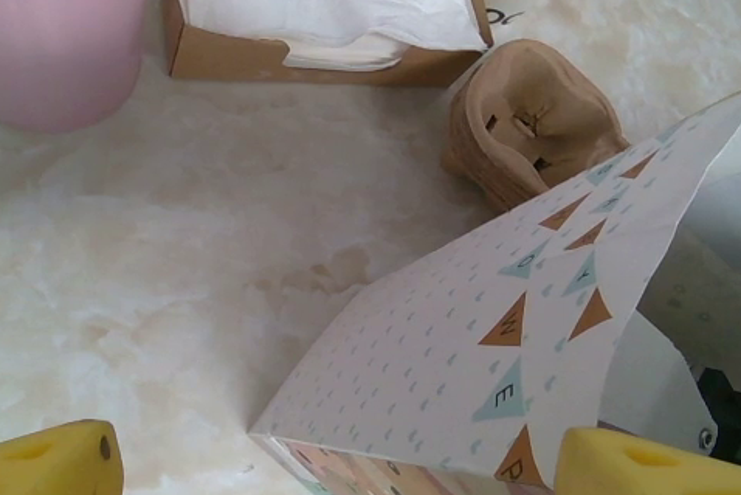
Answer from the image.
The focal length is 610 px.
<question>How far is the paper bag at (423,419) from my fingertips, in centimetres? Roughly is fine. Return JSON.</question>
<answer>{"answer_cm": 7}</answer>
